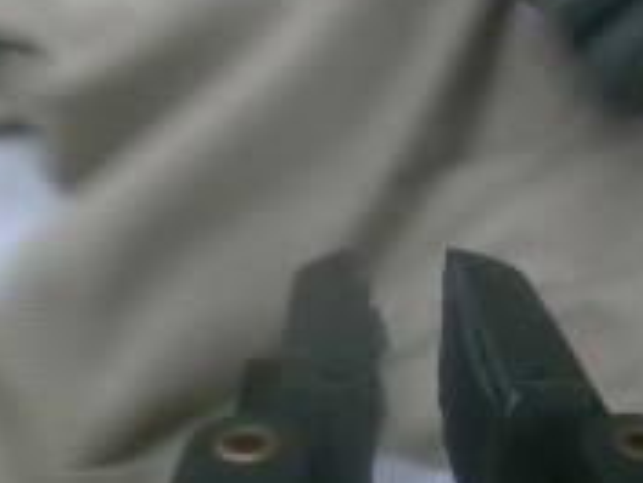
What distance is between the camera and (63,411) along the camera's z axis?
10.8cm

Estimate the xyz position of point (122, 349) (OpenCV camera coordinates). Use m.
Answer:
(-0.028, 0.015, 0.113)

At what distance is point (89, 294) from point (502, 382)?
0.207ft

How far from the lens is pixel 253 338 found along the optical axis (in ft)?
0.385

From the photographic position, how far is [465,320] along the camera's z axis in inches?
3.43

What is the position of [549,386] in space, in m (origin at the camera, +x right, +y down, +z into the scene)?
(0.021, 0.013, 0.073)

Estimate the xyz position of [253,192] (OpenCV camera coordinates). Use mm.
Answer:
(-10, -7, 118)

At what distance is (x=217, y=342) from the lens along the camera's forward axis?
0.117 m

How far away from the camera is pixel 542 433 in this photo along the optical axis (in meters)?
0.072

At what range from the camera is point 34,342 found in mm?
109

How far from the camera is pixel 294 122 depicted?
12.1 cm

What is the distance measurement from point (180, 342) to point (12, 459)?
2.9cm

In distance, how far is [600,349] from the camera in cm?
12.0

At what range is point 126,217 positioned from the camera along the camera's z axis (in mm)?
111
